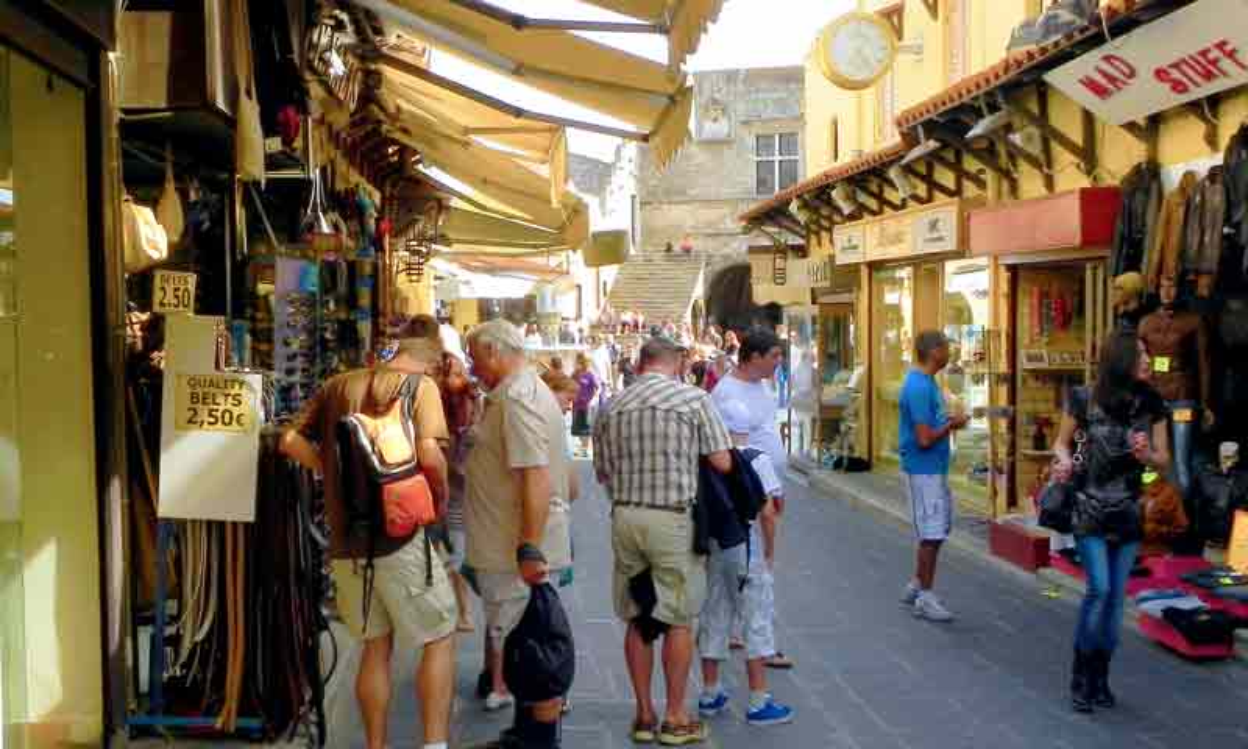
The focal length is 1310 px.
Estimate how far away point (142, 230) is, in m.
5.258
